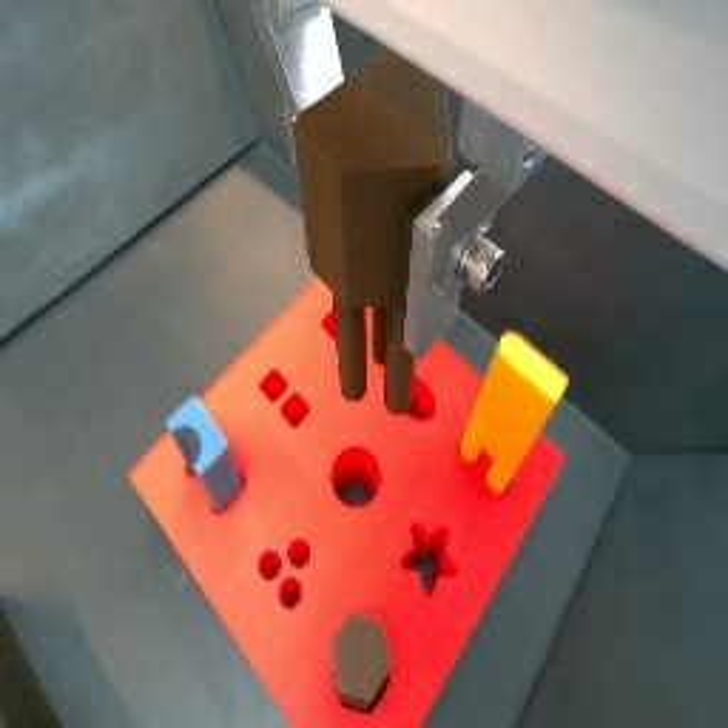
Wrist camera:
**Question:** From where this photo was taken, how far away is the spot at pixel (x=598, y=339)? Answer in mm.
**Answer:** 360 millimetres from the camera.

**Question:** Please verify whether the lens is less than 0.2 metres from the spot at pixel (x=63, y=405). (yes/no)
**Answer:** no

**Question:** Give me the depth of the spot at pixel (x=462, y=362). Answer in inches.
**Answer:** The depth is 14 inches.

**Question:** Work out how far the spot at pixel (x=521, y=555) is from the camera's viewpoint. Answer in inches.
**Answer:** I'd estimate 14 inches.

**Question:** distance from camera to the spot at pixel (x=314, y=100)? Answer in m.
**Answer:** Somewhere near 0.14 metres.

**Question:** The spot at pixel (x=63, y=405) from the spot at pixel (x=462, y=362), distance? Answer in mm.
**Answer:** They're about 354 millimetres apart.

